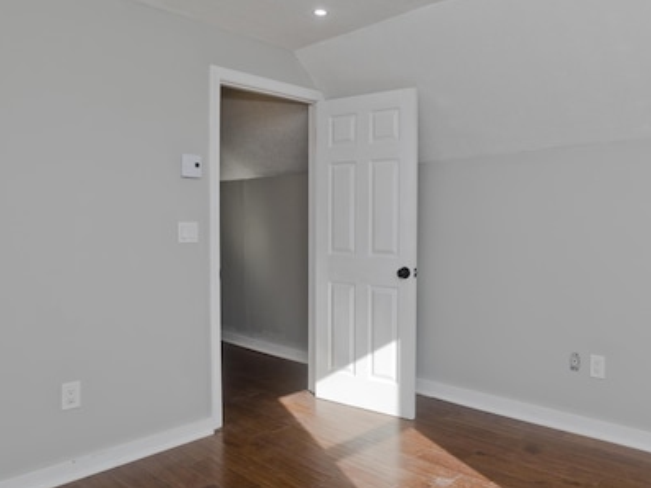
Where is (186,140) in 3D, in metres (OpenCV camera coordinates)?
(-0.75, -0.57, 3.07)

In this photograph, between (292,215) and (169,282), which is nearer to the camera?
(169,282)

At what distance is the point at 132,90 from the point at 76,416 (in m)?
1.61

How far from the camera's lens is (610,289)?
2824 millimetres

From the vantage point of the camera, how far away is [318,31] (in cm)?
318

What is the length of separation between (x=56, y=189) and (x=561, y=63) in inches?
98.6

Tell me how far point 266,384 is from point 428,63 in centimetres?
252

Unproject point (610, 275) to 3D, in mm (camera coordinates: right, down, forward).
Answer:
(1573, 177, 2820)

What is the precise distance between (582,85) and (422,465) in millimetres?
2079

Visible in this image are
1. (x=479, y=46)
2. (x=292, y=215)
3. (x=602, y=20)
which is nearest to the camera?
(x=602, y=20)

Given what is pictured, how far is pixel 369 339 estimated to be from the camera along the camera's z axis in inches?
135

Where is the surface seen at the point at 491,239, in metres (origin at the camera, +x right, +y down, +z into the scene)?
(1.06, -0.03, 3.35)

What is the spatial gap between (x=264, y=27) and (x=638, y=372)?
2.81 meters

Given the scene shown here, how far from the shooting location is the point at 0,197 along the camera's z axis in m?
2.51

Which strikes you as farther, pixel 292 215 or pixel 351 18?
pixel 292 215

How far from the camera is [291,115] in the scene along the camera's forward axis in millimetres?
4206

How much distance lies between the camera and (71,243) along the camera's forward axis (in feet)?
8.86

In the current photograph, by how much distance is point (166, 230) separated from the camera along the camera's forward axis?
302cm

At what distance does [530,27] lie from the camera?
255 centimetres

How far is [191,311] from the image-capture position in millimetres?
3122

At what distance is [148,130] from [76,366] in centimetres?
121

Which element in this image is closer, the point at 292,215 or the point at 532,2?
the point at 532,2

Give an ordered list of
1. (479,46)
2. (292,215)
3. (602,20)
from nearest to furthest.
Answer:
(602,20), (479,46), (292,215)
